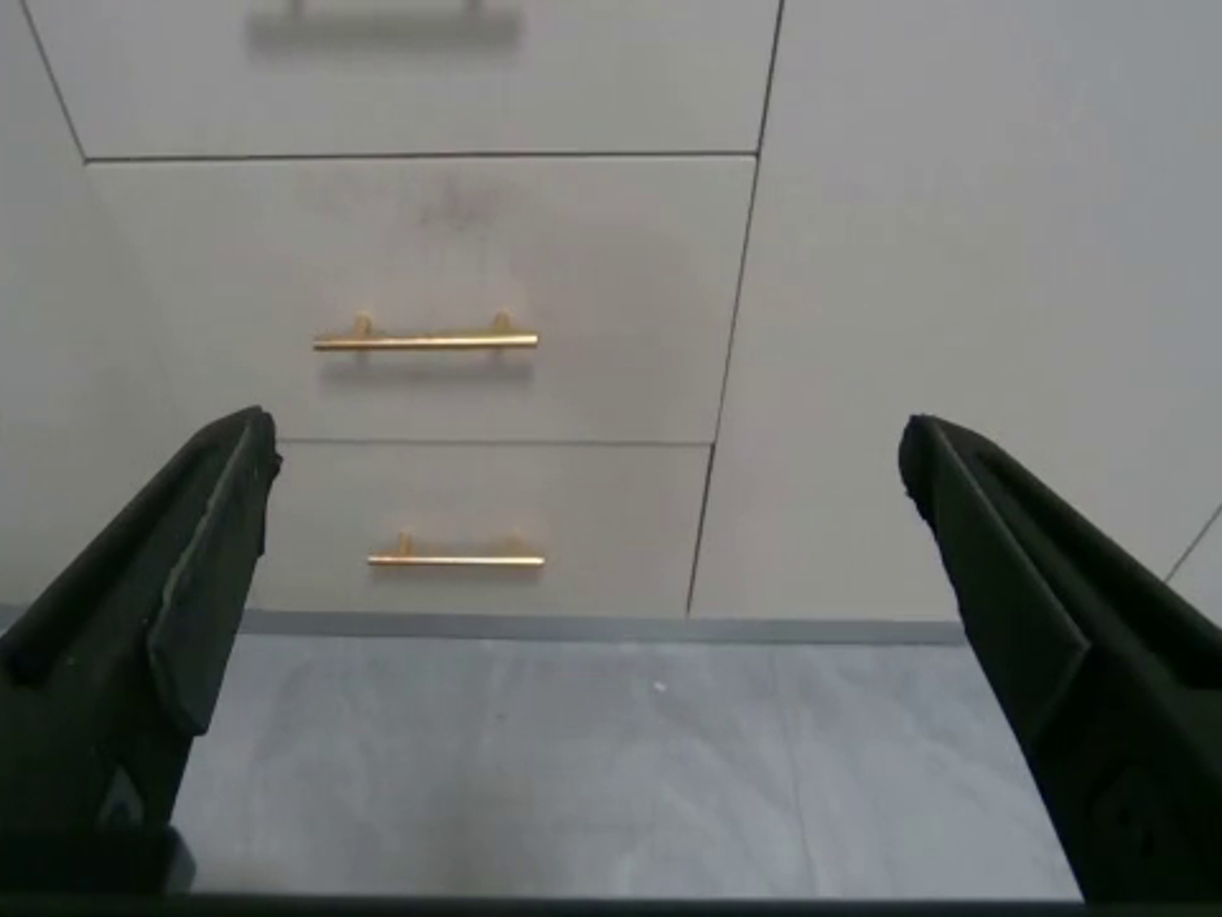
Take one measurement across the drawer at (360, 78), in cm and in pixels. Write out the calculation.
Real span ≈ 39.9 cm
Edges: (57, 78), (765, 78)
Apparent span = 765 - 57 = 708 px
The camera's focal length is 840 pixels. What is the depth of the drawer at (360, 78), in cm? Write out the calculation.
Distance from the camera = focal length * real span / apparent span = 840 * 39.9 / 708 = 47.3 cm
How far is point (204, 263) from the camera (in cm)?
55.2
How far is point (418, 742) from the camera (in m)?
0.754
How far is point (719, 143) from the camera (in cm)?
48.4
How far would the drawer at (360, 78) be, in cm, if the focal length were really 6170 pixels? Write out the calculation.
Distance from the camera = focal length * real span / apparent span = 6170 * 39.9 / 708 = 347.7 cm
